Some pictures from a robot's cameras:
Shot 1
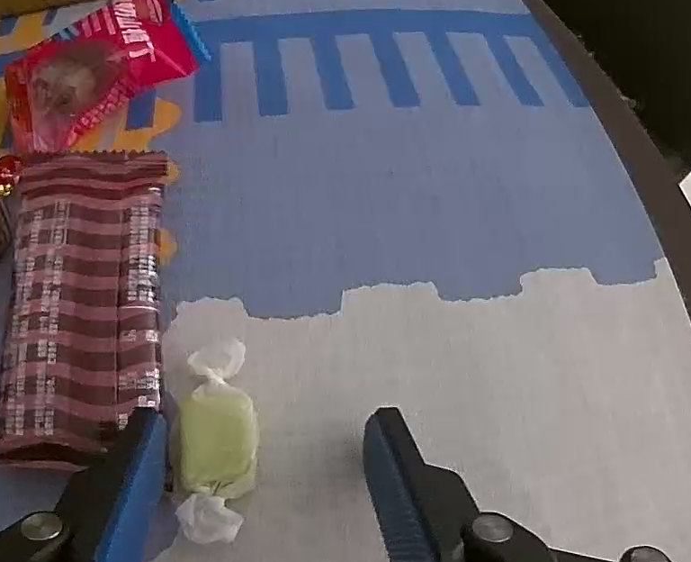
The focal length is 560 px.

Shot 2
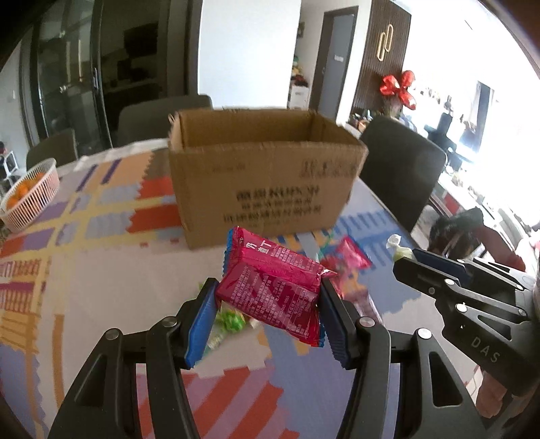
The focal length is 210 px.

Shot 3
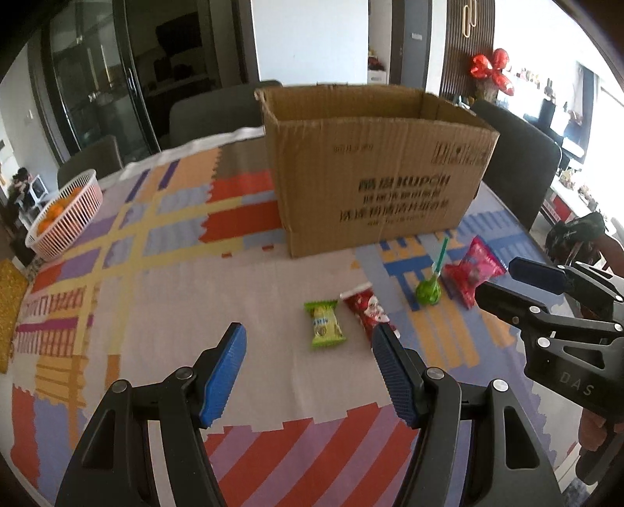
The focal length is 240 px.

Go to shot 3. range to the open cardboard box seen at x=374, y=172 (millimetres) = 185
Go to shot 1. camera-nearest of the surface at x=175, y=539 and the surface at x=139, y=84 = surface at x=175, y=539
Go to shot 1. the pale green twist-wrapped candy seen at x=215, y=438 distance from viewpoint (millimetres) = 117
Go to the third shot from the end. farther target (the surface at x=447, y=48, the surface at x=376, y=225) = surface at x=447, y=48
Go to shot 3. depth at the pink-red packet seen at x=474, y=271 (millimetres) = 212
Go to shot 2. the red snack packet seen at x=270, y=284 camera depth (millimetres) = 107
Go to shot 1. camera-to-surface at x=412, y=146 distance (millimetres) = 178
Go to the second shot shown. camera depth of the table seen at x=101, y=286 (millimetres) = 212
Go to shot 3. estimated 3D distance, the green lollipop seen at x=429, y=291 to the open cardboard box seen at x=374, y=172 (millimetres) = 120
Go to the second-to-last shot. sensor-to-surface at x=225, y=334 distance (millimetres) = 203
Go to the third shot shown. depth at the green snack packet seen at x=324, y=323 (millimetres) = 202
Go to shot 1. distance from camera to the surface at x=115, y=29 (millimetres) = 156
